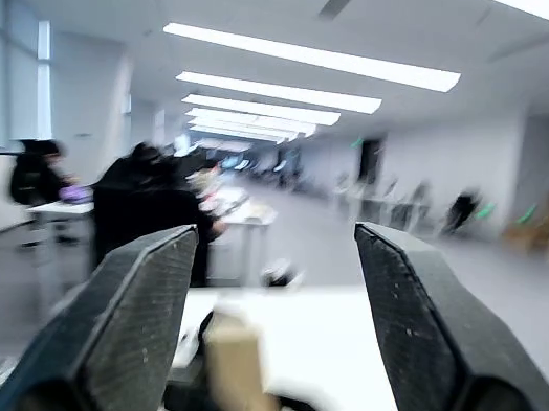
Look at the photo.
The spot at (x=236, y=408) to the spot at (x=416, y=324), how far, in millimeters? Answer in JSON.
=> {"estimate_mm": 234}
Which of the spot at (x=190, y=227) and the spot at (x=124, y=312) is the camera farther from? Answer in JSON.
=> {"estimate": "spot at (x=190, y=227)"}
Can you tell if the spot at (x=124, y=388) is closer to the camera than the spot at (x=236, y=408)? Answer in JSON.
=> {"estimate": true}
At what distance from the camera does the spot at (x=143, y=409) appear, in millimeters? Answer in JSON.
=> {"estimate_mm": 65}
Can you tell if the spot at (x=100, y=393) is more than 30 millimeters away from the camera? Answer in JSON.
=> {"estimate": true}
